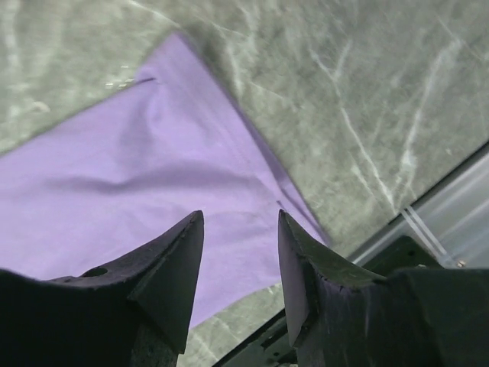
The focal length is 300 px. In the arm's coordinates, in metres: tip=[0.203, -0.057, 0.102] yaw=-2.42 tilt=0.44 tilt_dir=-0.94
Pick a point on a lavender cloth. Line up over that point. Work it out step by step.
Lavender cloth: pixel (166, 149)
Spot straight below the gripper: (240, 153)
Offset right in the picture ≈ -0.057 m
Offset up in the picture ≈ 0.003 m
Picture right, in the arm's axes = (cos(yaw), sin(yaw)) = (cos(-2.42), sin(-2.42)) = (-0.751, -0.661)
Picture up, in the arm's axes = (-sin(yaw), cos(yaw)) = (0.661, -0.751)
Move = offset right × picture right + offset up × picture up = -0.057 × (-0.751, -0.661) + 0.003 × (0.661, -0.751) = (0.045, 0.035) m
Goal = tip + move = (0.203, -0.057) + (0.045, 0.035) = (0.248, -0.022) m
Length of the move = √(0.045² + 0.035²) = 0.057 m
Lined up already (within 0.02 m)? 0.057 ≥ 0.02, so no
